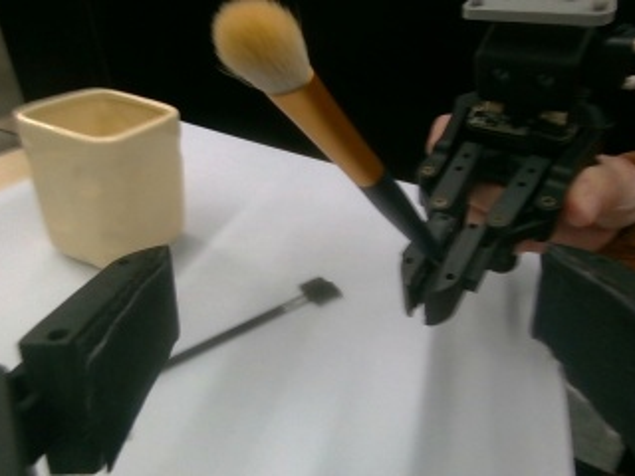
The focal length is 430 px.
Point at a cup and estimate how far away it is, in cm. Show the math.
Location: (94, 213)
Opposite edges: (36, 193), (180, 153)
Apparent span = sqrt((180 - 36)^2 + (193 - 153)^2) = 149 px
True span: about 10.0 cm
Distance = focal length * true span / apparent span = 430 * 10.0 / 149 = 28.9 cm
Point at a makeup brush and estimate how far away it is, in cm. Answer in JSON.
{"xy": [256, 34], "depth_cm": 5.5}
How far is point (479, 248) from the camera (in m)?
0.18
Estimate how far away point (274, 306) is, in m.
0.32
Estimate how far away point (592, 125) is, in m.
0.20
